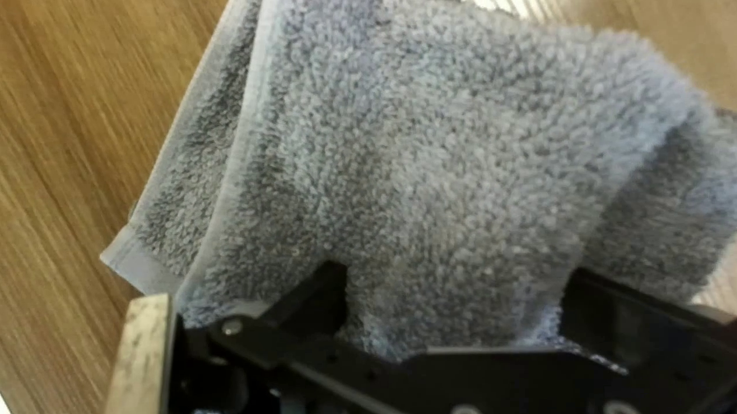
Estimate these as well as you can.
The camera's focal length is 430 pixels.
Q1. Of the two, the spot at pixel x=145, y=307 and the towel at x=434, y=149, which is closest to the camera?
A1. Pretty sure it's the spot at pixel x=145, y=307.

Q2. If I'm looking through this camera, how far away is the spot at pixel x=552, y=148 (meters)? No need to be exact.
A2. 0.12 m, roughly.

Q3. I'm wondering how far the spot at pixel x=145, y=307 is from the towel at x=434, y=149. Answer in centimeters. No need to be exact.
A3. Looks like 9 cm.

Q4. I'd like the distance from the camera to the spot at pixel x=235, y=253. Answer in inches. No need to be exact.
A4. It's roughly 6 in from the lens.

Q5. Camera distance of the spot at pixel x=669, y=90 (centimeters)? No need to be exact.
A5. It's about 11 cm away.

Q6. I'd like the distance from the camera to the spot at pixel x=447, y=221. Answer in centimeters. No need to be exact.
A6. About 13 cm.

